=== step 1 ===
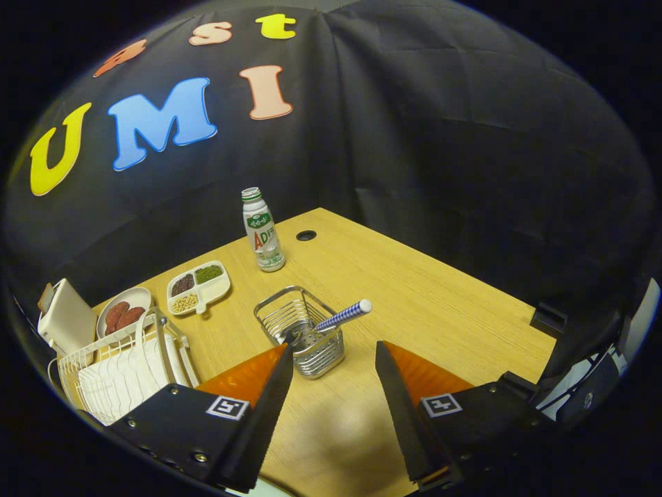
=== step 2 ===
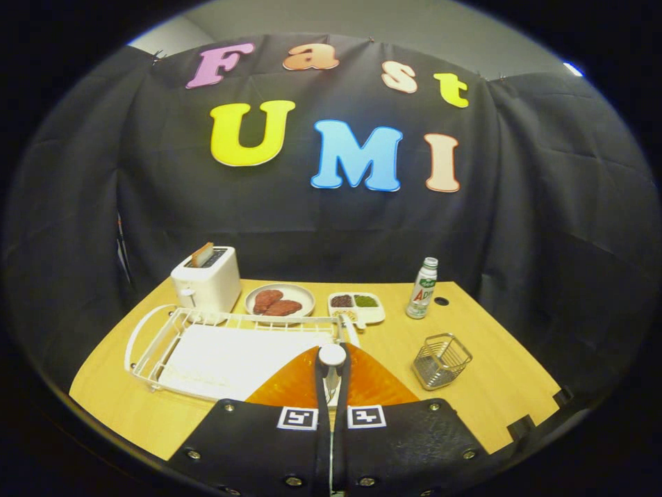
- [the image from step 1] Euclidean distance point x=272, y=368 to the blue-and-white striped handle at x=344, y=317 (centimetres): 10.2
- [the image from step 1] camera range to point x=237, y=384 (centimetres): 8.2
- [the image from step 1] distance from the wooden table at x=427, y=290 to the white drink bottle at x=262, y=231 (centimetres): 31.5
